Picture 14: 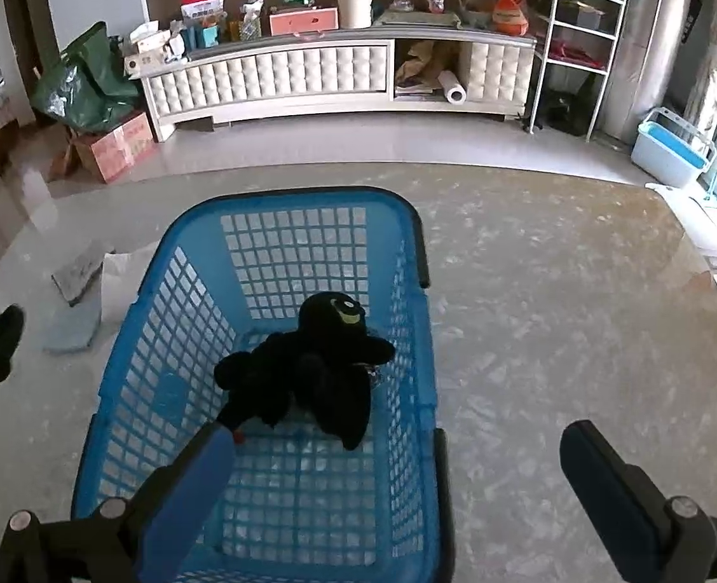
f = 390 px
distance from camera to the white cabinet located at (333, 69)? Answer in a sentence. The distance from the camera to the white cabinet located at (333, 69) is 1.358 m.
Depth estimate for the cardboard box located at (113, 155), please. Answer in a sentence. The scene depth at the cardboard box located at (113, 155) is 1.365 m.
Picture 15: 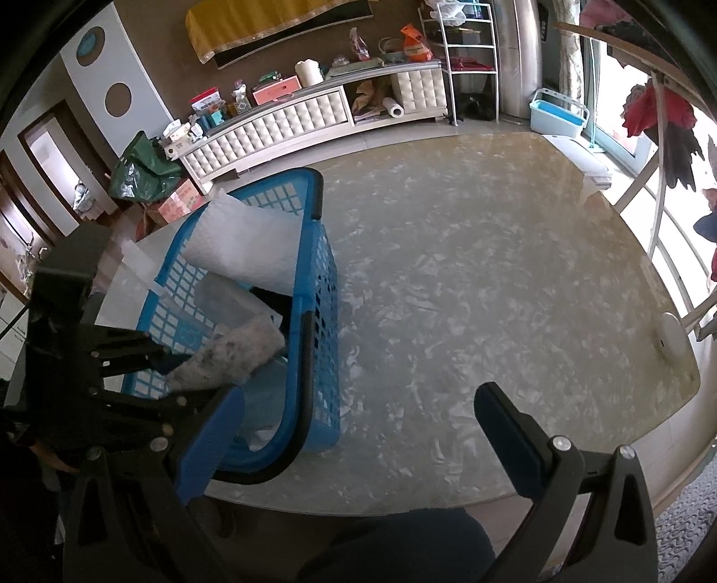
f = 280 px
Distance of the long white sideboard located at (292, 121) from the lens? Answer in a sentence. The long white sideboard located at (292, 121) has a depth from the camera of 1.254 m.
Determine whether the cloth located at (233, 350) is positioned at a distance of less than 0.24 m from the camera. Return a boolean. true
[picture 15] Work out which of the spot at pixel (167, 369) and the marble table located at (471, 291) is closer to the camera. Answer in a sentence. The spot at pixel (167, 369) and the marble table located at (471, 291) differ in depth, and the closer of them is the spot at pixel (167, 369).
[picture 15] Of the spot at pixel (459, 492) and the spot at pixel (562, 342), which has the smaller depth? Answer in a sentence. Of the spot at pixel (459, 492) and the spot at pixel (562, 342), the camera is closer to the spot at pixel (459, 492).
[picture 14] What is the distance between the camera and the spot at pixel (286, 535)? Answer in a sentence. In camera coordinates, the spot at pixel (286, 535) has a depth of 0.224 m.
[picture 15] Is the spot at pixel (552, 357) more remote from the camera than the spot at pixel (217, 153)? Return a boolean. false
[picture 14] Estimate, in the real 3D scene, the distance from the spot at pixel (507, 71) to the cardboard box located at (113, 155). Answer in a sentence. The spot at pixel (507, 71) and the cardboard box located at (113, 155) sit about 1.667 m from each other.
